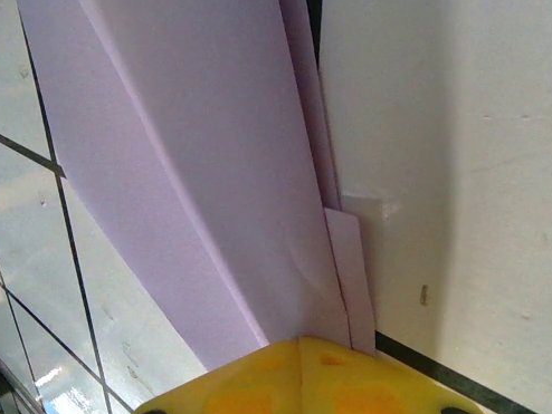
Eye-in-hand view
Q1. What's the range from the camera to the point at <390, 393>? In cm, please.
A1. The point at <390, 393> is at a depth of 6.8 cm.

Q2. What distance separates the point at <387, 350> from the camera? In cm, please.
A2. The estimated depth of the point at <387, 350> from the camera is 7.8 cm.

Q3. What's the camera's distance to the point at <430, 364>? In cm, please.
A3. The camera sees the point at <430, 364> at a depth of 7.3 cm.

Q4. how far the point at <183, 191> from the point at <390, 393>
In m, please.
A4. Going straight from the point at <183, 191> to the point at <390, 393> covers 0.057 m.

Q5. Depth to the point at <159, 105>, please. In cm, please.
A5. In camera coordinates, the point at <159, 105> has a depth of 8.9 cm.

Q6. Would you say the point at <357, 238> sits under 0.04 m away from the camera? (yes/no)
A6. no

